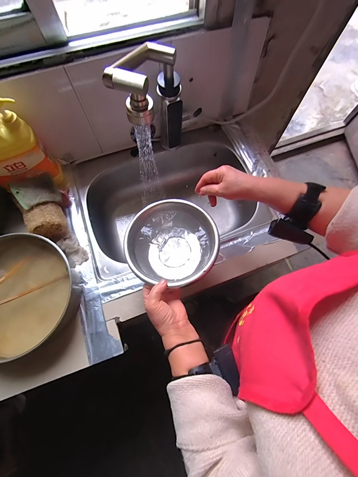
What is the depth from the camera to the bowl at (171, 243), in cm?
48.0
